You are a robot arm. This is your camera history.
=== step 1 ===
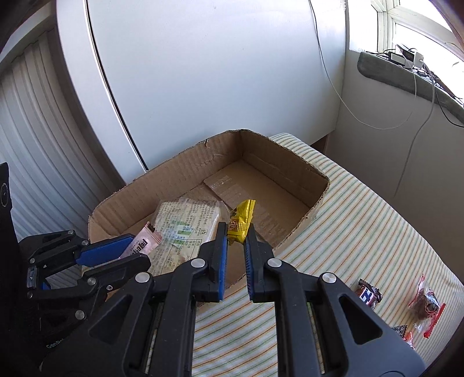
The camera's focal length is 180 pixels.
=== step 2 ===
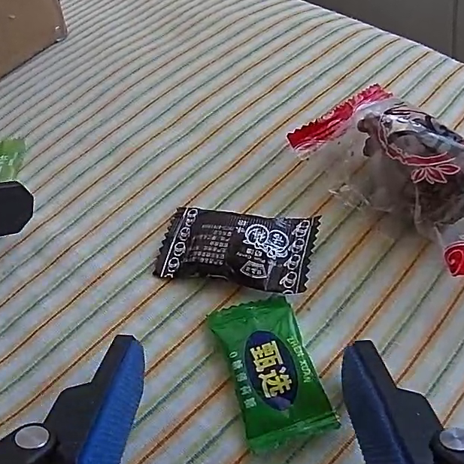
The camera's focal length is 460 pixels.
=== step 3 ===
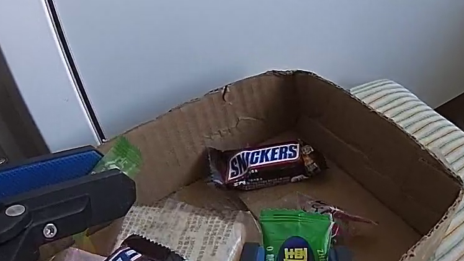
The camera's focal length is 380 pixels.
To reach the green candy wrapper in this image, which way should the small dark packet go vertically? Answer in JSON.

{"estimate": "down"}

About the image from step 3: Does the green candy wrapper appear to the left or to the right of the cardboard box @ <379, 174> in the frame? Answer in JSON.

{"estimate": "left"}

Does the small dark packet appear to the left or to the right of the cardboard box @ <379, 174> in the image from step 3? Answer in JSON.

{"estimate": "left"}

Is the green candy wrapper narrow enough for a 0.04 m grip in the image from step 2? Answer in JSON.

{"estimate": true}

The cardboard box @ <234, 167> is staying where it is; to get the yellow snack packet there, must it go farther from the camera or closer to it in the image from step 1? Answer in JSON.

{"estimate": "farther"}

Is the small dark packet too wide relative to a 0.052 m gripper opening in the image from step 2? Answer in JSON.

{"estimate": false}

